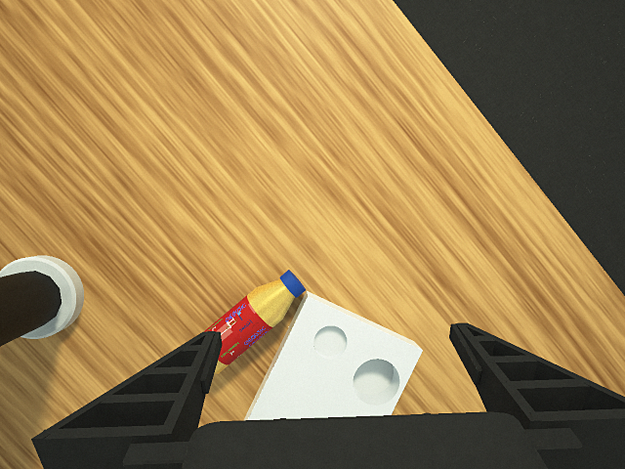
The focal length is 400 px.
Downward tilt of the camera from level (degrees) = 85
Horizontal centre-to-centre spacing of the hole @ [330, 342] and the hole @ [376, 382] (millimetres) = 70
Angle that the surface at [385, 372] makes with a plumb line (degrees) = 90
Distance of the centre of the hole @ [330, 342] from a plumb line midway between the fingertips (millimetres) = 100
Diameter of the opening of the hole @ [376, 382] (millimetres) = 54
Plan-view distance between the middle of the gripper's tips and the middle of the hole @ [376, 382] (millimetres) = 164
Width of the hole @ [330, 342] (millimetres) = 38
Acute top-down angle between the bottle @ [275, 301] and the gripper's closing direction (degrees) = 38
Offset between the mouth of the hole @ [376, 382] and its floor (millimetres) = 27
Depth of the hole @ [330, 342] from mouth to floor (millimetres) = 9
